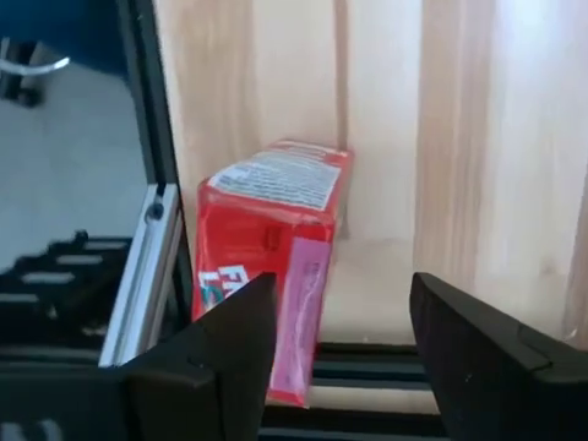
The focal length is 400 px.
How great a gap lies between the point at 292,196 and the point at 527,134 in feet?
0.47

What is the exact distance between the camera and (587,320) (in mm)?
215

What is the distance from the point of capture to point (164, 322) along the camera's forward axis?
24.0cm

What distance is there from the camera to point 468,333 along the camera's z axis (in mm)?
72

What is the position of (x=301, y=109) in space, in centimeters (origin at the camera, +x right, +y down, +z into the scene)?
(0.4, -5.7, 20.5)

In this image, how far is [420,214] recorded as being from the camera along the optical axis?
210 millimetres

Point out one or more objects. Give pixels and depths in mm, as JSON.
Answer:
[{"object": "red cereal box", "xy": [267, 245], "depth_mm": 118}]

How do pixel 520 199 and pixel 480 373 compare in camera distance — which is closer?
pixel 480 373

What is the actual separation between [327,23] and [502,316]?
16.6 centimetres

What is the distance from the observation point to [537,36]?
0.18 meters

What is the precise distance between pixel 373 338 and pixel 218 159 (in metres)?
0.14

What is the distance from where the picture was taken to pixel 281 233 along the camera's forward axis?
0.12 meters

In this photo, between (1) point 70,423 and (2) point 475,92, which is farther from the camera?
(2) point 475,92

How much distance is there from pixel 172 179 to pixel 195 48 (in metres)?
0.07

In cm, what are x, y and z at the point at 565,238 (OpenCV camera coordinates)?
(14.3, 0.9, 20.2)

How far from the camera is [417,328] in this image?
97mm

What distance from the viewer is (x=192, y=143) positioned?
22.0 cm

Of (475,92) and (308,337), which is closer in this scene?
(308,337)
